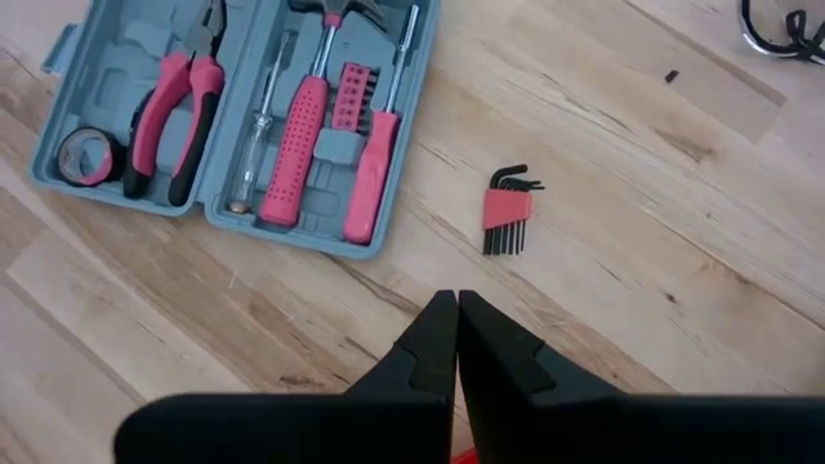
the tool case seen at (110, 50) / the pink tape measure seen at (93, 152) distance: 0.084m.
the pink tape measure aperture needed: 0.048m.
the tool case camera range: 0.313m.
